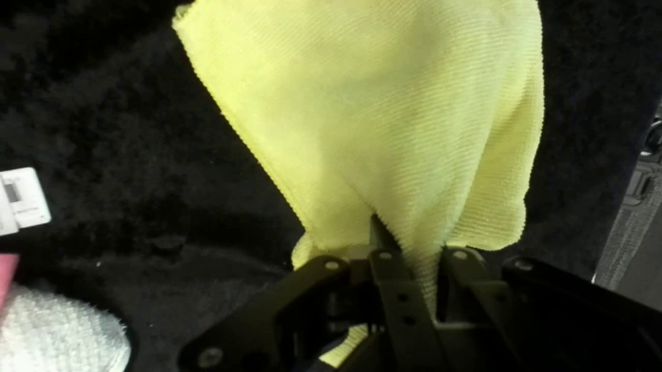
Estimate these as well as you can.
Depth comparison of pixel (407,71) and pixel (240,209): the farther is pixel (240,209).
Between pixel (291,164) and pixel (638,34), the more distant from the lens is pixel (638,34).
Pixel (36,311) sits 19.8 centimetres from the camera.
Pixel (608,43) has a depth from the camera of 19.0 centimetres.
Along the camera's viewing axis, pixel (281,250) is 22.1 centimetres out.
Measured in 3D, the distance from pixel (407,71) to pixel (638,34) is 14.1 centimetres.
The distance of pixel (291,164) from pixel (36,311) is about 16.0 centimetres.
